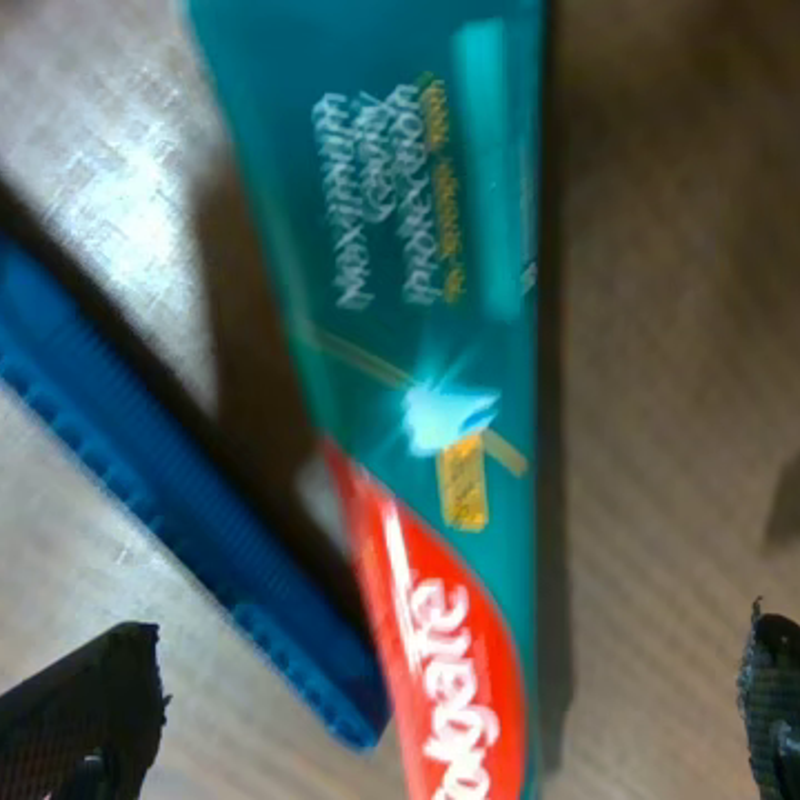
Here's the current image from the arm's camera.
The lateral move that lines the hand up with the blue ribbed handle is 2 inches left.
